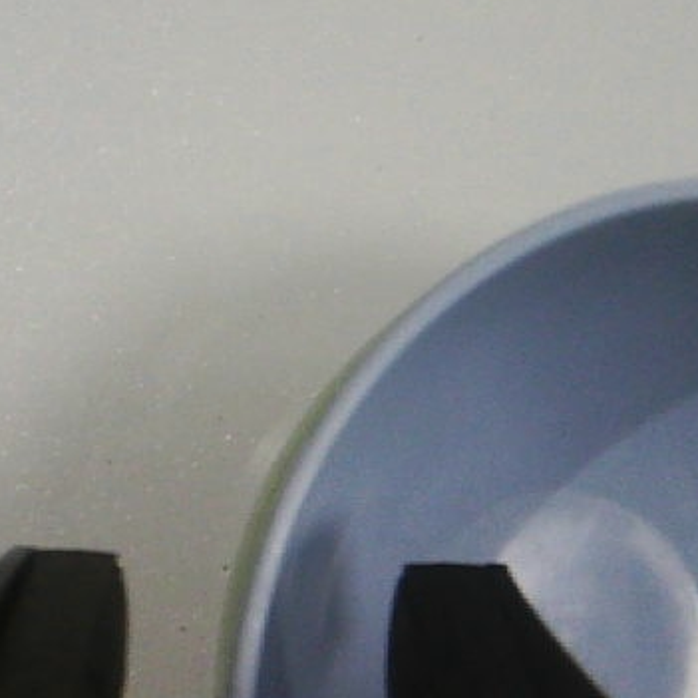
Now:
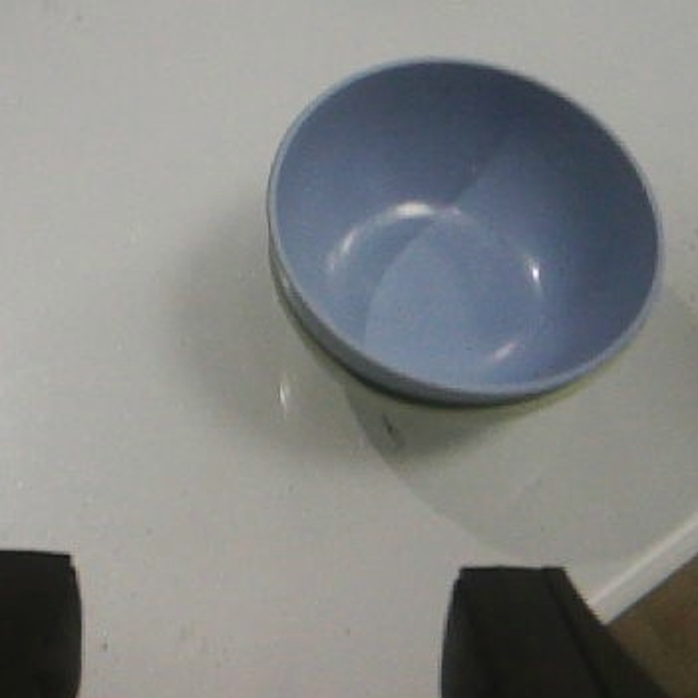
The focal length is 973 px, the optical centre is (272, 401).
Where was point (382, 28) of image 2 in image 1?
out of view
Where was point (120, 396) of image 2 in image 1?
out of view
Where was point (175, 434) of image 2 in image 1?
out of view
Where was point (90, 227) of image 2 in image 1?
out of view
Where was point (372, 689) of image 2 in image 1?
out of view
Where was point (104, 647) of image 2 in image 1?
out of view
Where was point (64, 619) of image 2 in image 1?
on the gripper
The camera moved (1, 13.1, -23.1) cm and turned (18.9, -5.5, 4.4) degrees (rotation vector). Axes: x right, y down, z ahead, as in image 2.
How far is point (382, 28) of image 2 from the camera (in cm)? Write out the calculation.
In image 1: out of view, so can't triangulate
Depth: about 45.1 cm
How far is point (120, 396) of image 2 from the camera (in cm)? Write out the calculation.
In image 1: out of view, so can't triangulate
Depth: about 38.1 cm
